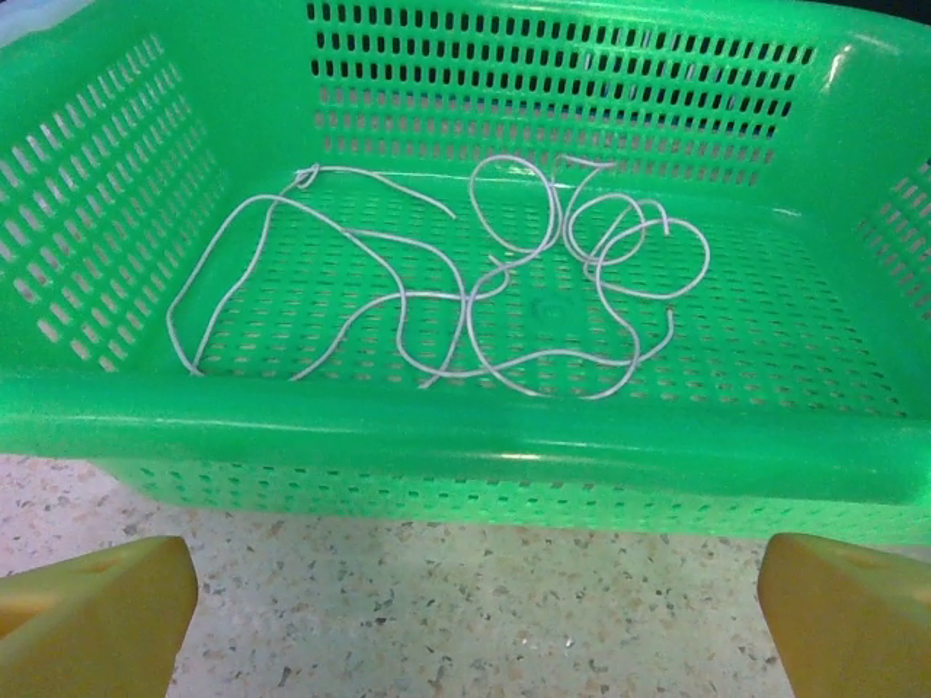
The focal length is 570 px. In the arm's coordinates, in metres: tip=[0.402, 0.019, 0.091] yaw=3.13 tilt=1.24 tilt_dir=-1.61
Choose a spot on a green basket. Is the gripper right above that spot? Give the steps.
Green basket: at (437, 415)
Going straight down, the gripper lands at: (449, 697)
Error right in the picture ≈ -0.007 m
Error up in the picture ≈ 0.016 m
Picture right, in the arm's axes = (cos(yaw), sin(yaw)) = (cos(3.13), sin(3.13)) = (-1.000, 0.012)
Picture up, in the arm's axes = (-sin(yaw), cos(yaw)) = (-0.012, -1.000)
Move = error right · picture right + error up · picture up = -0.007 · (-1.000, 0.012) + 0.016 · (-0.012, -1.000) = (0.007, -0.016) m
Target = tip + move = (0.402, 0.019) + (0.007, -0.016) = (0.409, 0.003) m
Length of the move = √(0.007² + (-0.016)²) = 0.017 m
Lined up (within 0.02 m)? 0.017 < 0.02, so yes
